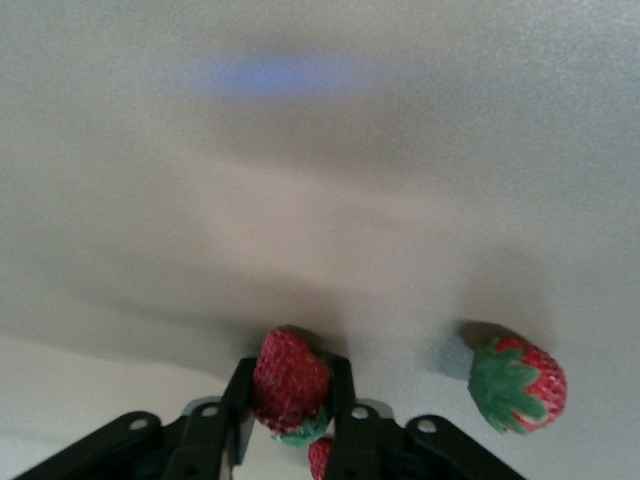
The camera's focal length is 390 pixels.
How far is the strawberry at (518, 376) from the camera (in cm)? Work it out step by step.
Actual size: about 3.0 cm
Endpoints: (518, 339), (518, 432)
Apparent size = 432 - 339 = 93 px
Distance = focal length * actual size / apparent size = 390 * 3.0 / 93 = 12.6 cm
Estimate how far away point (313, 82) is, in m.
0.101
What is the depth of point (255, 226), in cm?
12.4
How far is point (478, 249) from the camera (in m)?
0.124
